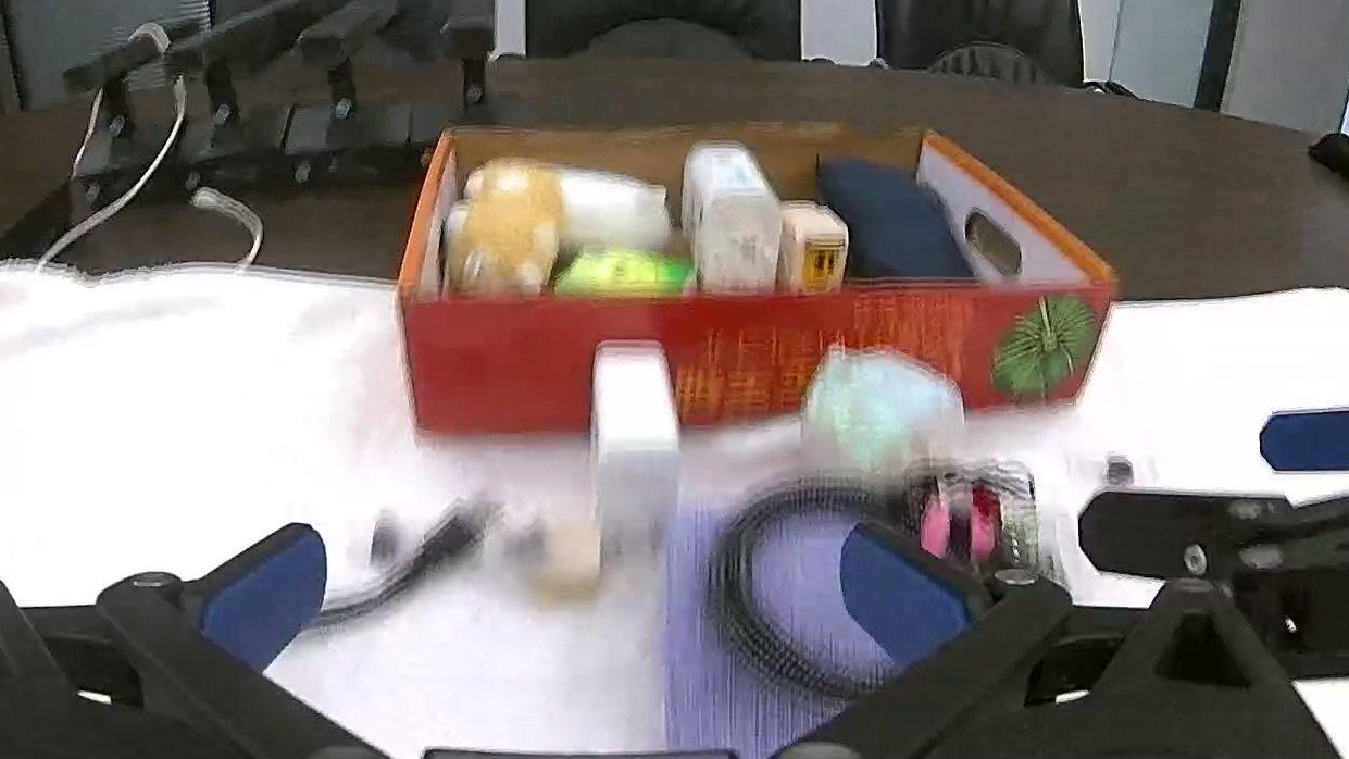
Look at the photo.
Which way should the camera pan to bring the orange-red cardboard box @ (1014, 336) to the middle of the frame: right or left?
right

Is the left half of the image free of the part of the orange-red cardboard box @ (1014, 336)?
yes

